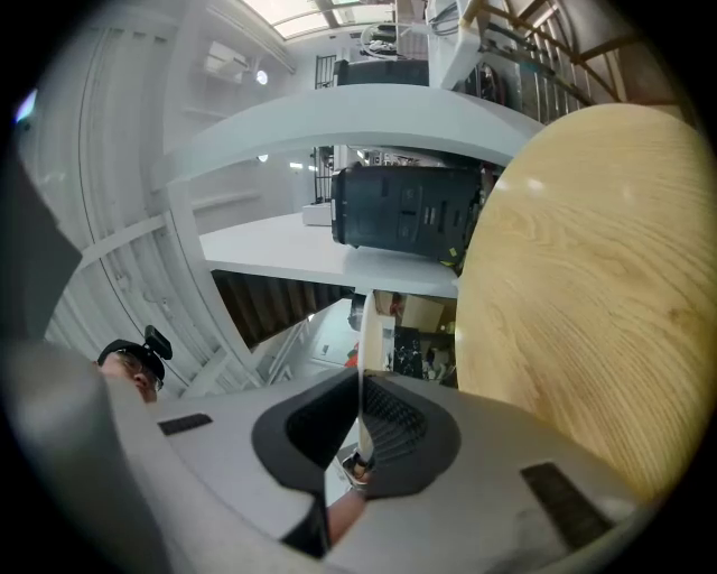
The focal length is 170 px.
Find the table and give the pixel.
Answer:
[583, 281]

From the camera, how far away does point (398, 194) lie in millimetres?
890

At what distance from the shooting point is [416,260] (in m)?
1.30

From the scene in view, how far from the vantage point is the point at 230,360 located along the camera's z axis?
1.75 m

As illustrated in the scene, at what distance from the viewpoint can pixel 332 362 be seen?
3.35 metres

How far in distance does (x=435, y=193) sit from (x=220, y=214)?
4815 mm

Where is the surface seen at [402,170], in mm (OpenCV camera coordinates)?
(247, -644, 851)

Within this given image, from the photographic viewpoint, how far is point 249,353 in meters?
1.95

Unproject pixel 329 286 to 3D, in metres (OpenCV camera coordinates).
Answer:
(-0.514, 0.050, 2.908)

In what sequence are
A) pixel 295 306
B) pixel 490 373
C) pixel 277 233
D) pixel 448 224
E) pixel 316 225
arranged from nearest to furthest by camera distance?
pixel 490 373 < pixel 448 224 < pixel 277 233 < pixel 316 225 < pixel 295 306

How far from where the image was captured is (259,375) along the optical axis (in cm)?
216.6

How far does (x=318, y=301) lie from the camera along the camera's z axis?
9.316 ft

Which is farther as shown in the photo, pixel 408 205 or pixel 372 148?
pixel 372 148

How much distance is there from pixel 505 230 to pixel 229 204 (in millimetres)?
5226

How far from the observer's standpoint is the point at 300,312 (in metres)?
2.65

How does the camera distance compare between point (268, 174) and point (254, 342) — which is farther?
point (268, 174)

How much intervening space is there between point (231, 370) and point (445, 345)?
2644 millimetres

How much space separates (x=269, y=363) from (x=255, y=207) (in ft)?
13.82
